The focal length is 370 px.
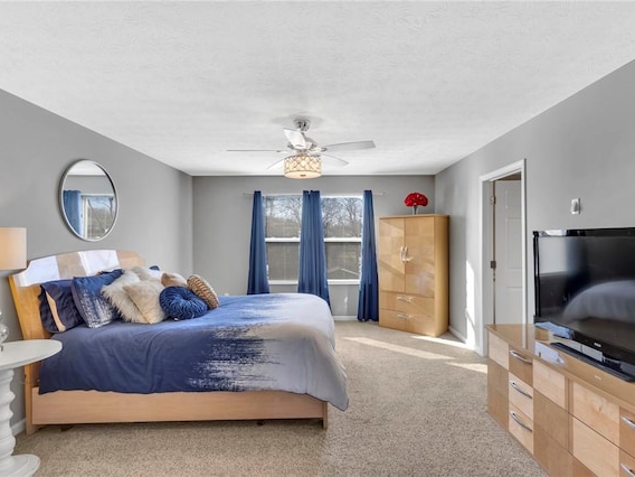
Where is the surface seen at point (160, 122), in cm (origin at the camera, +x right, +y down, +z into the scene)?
(-137, -101, 330)

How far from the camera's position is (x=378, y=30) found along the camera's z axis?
1.81 metres

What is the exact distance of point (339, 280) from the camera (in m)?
6.27

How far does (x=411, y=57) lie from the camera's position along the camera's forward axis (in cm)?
208

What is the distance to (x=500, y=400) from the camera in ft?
8.90

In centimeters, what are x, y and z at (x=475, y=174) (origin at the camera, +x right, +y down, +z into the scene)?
(191, -77, 445)

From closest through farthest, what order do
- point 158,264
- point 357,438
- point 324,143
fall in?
1. point 357,438
2. point 324,143
3. point 158,264

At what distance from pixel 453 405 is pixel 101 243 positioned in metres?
3.59

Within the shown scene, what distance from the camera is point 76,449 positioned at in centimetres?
255

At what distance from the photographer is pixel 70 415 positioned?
274 centimetres

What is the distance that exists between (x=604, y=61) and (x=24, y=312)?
407 centimetres

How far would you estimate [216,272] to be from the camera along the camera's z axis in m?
6.19

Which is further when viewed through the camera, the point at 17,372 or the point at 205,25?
the point at 17,372

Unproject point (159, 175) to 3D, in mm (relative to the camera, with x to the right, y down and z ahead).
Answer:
(-2078, -831, 4963)

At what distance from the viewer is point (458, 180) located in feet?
16.6

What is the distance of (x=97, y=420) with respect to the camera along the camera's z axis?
274 centimetres

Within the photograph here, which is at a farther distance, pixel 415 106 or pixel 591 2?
pixel 415 106

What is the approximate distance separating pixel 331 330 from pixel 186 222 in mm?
3628

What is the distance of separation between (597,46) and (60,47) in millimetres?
2833

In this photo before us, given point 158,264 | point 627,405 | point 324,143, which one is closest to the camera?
point 627,405

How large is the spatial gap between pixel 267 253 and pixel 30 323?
382 cm

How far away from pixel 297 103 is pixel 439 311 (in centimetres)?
376

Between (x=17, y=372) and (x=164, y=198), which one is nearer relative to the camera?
(x=17, y=372)
